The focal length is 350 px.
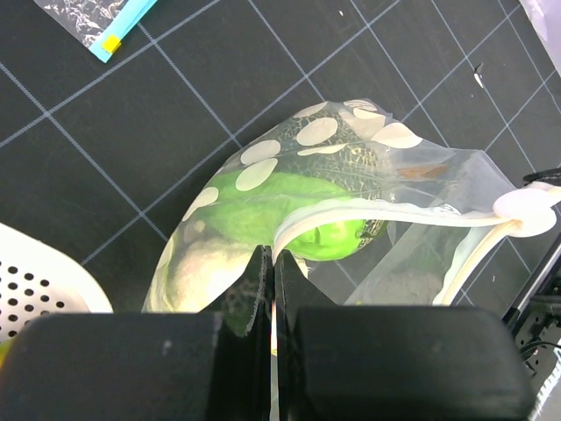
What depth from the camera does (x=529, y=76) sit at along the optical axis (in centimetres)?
48.1

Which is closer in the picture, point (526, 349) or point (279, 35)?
point (279, 35)

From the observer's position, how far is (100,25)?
0.920 ft

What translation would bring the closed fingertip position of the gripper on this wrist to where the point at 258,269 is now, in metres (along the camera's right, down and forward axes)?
(-0.004, 0.000, -0.039)

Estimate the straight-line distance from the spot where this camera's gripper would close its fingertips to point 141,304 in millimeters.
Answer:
197

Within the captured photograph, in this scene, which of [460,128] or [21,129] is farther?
[460,128]

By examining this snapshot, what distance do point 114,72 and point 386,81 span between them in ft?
0.930

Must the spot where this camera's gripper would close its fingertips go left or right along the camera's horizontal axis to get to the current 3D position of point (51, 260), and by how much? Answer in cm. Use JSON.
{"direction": "left", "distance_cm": 13.0}

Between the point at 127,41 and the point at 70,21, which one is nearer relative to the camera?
the point at 70,21

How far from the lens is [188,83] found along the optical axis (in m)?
0.314

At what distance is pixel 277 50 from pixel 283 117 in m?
0.068

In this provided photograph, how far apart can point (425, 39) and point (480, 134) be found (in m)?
0.141

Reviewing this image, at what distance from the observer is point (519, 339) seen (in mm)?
446

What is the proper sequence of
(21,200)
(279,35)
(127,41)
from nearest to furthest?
(21,200) → (127,41) → (279,35)

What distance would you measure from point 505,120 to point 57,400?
559 mm

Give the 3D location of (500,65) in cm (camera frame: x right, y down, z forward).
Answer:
(29.8, -19.9, 46.1)

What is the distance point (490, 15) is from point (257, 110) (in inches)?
14.40

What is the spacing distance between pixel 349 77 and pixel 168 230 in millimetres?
249

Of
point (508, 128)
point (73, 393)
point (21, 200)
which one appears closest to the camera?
point (73, 393)

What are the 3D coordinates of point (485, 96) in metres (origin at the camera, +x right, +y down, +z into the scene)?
(0.269, -0.152, 0.449)

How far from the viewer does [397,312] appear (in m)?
0.034

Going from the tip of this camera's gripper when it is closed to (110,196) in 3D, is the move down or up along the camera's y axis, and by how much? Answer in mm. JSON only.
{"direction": "up", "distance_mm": 31}

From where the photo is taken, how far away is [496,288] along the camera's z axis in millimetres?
450

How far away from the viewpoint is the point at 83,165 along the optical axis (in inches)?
11.10

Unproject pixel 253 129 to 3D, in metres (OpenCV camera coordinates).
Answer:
(-0.027, -0.081, 0.335)

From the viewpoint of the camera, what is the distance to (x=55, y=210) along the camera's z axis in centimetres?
27.4

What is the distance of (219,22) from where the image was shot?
0.325 m
